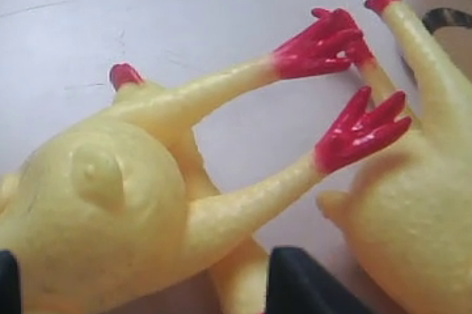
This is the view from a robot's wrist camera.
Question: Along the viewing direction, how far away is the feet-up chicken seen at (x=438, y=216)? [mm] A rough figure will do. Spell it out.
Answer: two hundred sixty-nine millimetres

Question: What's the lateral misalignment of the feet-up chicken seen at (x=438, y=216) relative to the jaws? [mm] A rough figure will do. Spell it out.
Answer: right: one hundred twenty-four millimetres

